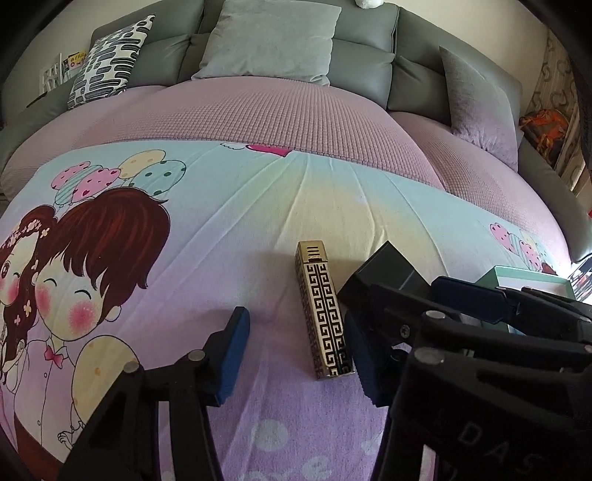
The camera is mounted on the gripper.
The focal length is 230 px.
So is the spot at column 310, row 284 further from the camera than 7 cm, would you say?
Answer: Yes.
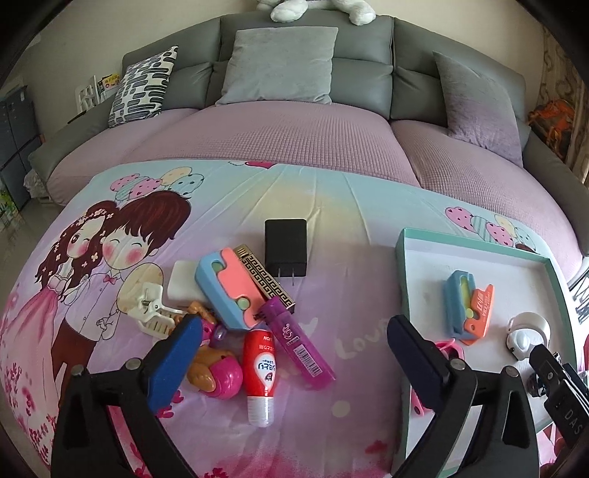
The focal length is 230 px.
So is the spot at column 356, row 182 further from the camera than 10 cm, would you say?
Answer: Yes.
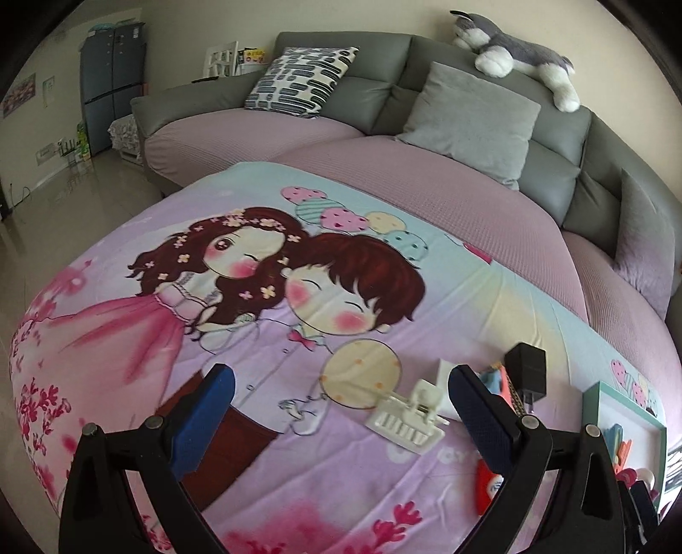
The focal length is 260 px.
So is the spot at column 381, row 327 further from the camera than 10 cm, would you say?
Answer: Yes.
